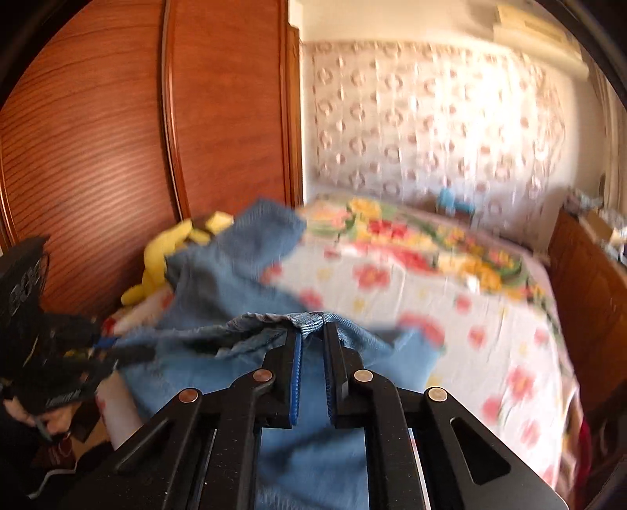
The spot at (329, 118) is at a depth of 72.8 inches.
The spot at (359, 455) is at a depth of 7.5 inches.
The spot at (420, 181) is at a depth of 70.0 inches.
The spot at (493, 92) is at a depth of 43.7 inches.
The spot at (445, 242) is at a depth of 46.2 inches.
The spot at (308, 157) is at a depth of 84.2 inches.
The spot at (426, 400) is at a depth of 2.5 inches.
